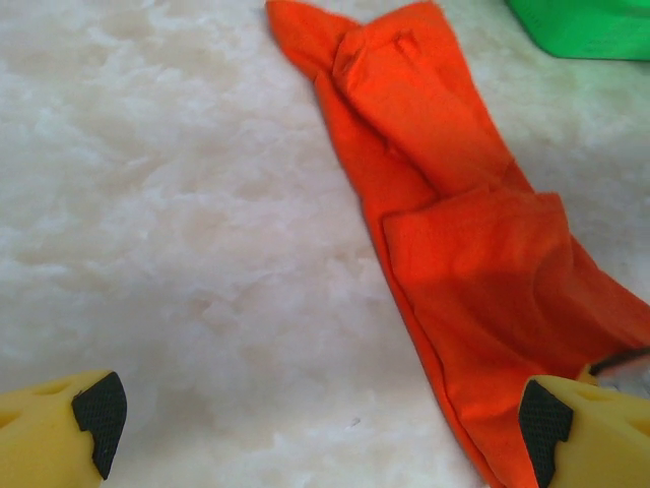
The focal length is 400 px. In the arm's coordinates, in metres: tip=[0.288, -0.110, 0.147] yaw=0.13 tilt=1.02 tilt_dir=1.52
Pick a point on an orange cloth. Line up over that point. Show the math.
Orange cloth: pixel (504, 302)
Going straight down, the gripper lands at: (248, 441)
Error right in the picture ~ 0.165 m
Error up in the picture ~ 0.090 m
Picture right, in the arm's axes = (cos(yaw), sin(yaw)) = (cos(0.13), sin(0.13)) = (0.992, 0.130)
Picture up, in the arm's axes = (-sin(yaw), cos(yaw)) = (-0.130, 0.992)
Move = error right * picture right + error up * picture up = 0.165 * (0.992, 0.130) + 0.090 * (-0.130, 0.992) = (0.152, 0.111) m
New position = tip + move = (0.288, -0.110) + (0.152, 0.111) = (0.440, 0.001) m
Distance to move = sqrt(0.152**2 + 0.111**2) = 0.188 m
Lined up to begin with (within 0.02 m)? 0.188 >= 0.02, so no
